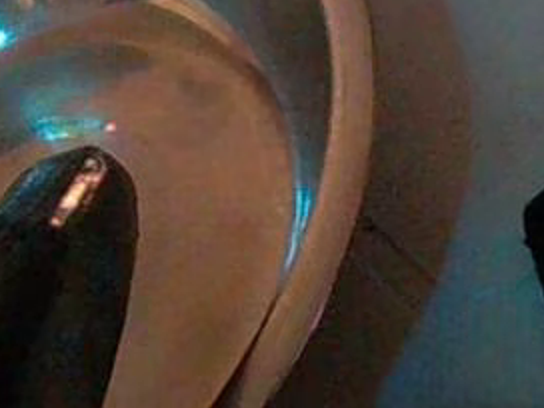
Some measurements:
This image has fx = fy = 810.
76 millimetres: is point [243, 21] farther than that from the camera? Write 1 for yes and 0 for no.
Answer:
1
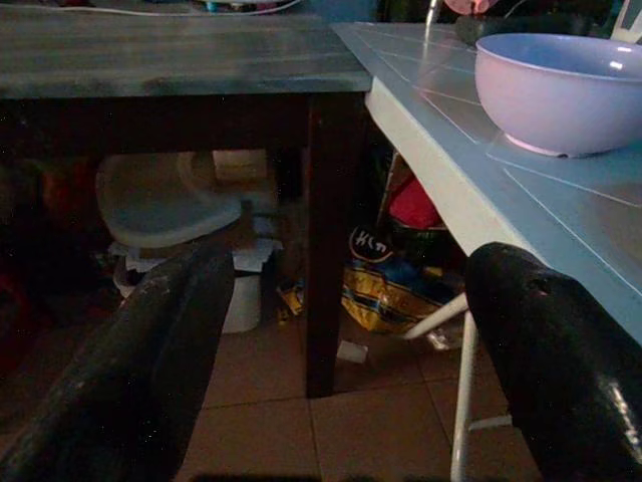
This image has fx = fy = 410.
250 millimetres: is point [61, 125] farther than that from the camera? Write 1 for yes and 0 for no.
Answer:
1
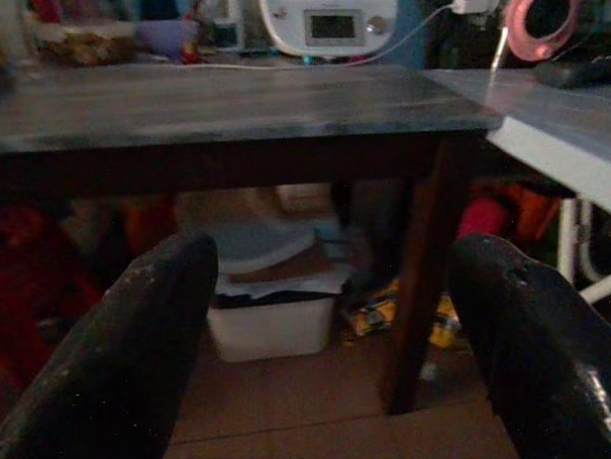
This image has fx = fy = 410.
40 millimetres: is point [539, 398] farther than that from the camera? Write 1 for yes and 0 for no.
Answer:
1
